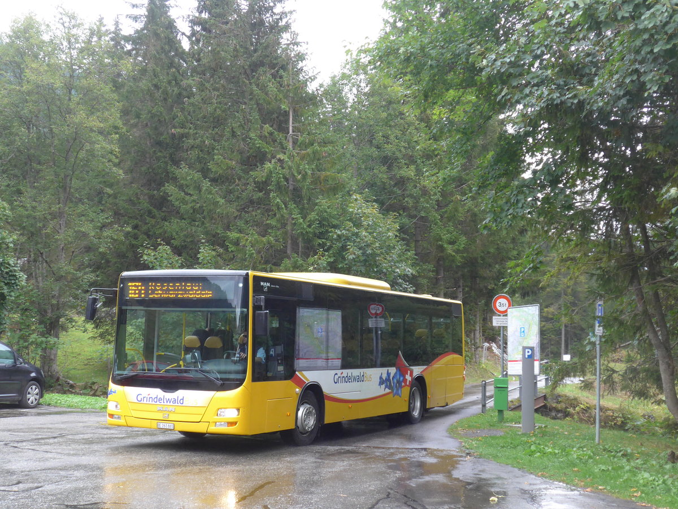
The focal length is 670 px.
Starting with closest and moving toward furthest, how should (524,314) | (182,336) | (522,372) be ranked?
(182,336)
(522,372)
(524,314)

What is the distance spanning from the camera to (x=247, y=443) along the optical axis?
39.1ft

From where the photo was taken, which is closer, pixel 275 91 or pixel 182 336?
pixel 182 336

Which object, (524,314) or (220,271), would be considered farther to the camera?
(524,314)

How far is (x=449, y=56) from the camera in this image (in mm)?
14320

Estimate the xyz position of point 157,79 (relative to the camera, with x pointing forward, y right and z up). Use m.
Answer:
(35.31, -9.56, 9.21)

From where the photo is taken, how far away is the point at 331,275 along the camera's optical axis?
537 inches

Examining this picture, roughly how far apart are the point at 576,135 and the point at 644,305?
457 cm

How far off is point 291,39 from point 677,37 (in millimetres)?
24687

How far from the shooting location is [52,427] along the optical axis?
527 inches

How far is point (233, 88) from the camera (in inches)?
1251

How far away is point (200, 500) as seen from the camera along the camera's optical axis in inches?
275

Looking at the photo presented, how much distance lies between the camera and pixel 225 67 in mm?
31594

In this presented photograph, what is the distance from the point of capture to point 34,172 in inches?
1163

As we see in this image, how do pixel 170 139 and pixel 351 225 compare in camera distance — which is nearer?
pixel 351 225

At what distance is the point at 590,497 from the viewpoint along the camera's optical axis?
302 inches

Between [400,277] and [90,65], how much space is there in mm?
15388

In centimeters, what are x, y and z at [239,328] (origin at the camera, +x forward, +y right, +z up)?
(1034, -154, -114)

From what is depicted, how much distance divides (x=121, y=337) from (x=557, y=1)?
8.99 m

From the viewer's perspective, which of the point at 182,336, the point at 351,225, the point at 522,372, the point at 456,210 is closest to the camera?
the point at 182,336

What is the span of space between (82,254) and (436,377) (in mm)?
18469

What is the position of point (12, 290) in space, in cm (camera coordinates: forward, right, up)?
(2103, -1025, -114)

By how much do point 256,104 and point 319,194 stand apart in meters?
5.55
